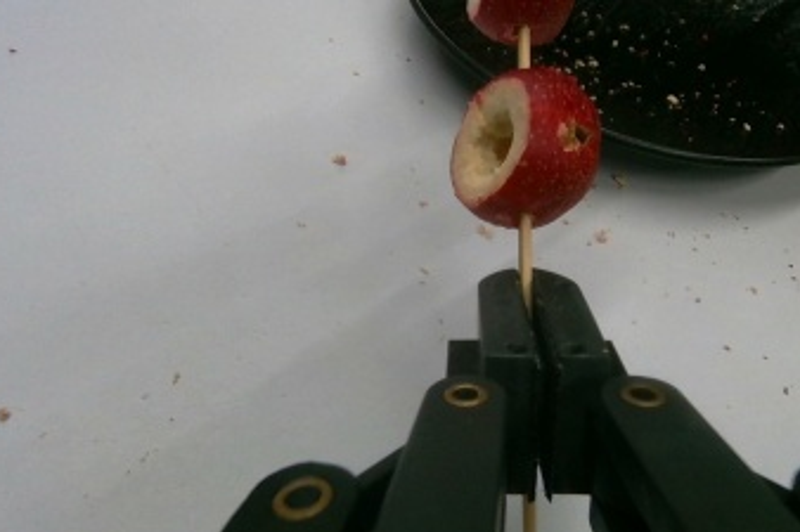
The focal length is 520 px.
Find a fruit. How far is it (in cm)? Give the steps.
Location: (524, 159)
Edges: (525, 69), (525, 213)
Size in pixels = 213 - 69 = 144 px
Actual size ~ 2.3 cm
Depth = focal length * actual size / size in pixels = 520 * 2.3 / 144 = 8.3 cm
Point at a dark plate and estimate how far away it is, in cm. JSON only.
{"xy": [749, 86], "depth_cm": 21.2}
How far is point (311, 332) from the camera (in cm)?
13.5
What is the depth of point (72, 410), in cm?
11.6
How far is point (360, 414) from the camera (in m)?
0.125
